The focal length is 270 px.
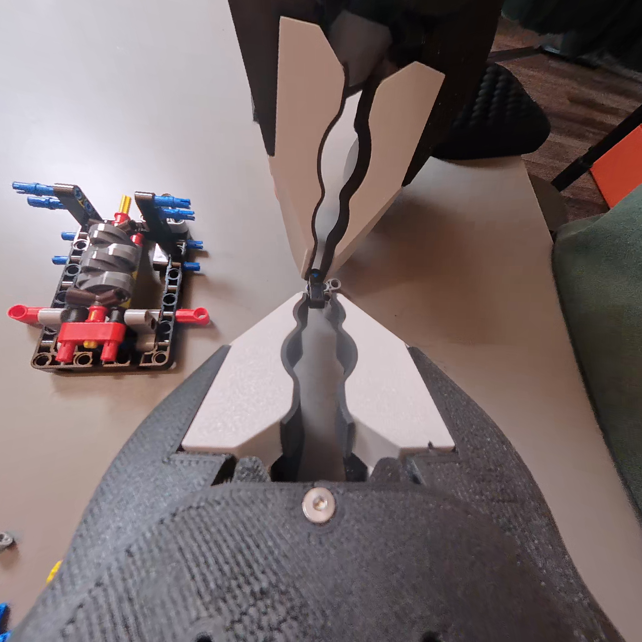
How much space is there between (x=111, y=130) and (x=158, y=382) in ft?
0.604

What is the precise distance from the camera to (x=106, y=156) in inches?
7.09

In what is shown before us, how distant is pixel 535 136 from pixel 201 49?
33.6 cm

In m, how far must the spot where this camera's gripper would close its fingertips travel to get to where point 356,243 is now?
0.034

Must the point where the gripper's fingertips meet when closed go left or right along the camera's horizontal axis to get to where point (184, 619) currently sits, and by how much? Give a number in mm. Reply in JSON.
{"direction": "left", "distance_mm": 19}

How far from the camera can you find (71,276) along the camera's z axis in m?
0.140

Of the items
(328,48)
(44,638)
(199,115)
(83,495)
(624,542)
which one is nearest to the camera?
(44,638)

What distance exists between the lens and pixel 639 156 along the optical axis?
1451 mm

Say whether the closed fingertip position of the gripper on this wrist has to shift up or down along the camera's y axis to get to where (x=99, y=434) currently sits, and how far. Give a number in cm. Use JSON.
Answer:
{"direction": "down", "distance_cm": 6.7}

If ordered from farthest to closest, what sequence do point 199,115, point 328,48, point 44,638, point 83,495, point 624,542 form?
point 199,115 → point 624,542 → point 83,495 → point 328,48 → point 44,638

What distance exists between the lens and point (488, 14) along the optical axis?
0.312 feet

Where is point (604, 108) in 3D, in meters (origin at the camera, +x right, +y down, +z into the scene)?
(2.105, -1.578, 2.003)

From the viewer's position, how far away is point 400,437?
66mm

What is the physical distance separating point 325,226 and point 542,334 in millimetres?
180

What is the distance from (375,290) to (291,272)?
0.058 meters

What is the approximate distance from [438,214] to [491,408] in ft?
0.507

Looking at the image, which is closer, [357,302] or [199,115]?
[357,302]

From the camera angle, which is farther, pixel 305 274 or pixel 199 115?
pixel 199 115

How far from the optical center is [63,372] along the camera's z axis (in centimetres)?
12.7

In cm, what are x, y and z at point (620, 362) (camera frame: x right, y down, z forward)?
(19.3, 2.7, 17.3)

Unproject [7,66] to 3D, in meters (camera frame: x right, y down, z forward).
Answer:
(-0.222, -0.180, 0.190)

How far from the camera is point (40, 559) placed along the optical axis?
0.106 meters

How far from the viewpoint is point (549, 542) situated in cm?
4.9

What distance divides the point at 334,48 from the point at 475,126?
209mm

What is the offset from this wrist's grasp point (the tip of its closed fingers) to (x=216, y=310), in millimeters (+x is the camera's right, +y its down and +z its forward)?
(-61, 8, 5)

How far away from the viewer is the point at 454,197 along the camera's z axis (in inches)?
9.36

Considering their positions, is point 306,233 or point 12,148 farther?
point 12,148
